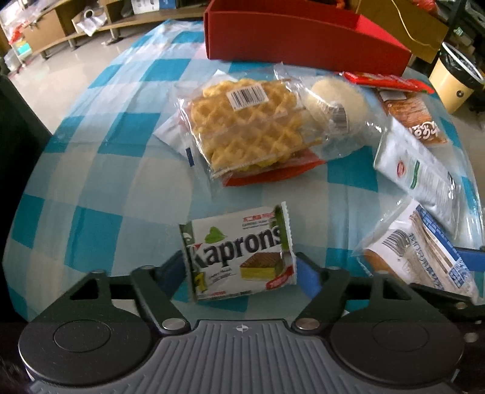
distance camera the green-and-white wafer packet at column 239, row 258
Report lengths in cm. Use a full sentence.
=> From the lens, the green-and-white wafer packet at column 239, row 258 is about 13.9 cm away.
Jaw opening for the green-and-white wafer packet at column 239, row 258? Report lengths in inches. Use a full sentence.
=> The green-and-white wafer packet at column 239, row 258 measures 2.7 in across.
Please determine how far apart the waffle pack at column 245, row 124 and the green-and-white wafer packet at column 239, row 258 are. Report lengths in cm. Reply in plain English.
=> Straight-line distance, the waffle pack at column 245, row 124 to the green-and-white wafer packet at column 239, row 258: 8.7 cm.
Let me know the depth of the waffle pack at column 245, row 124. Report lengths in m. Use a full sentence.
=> Relative to the camera, the waffle pack at column 245, row 124 sits at a depth of 0.144 m.
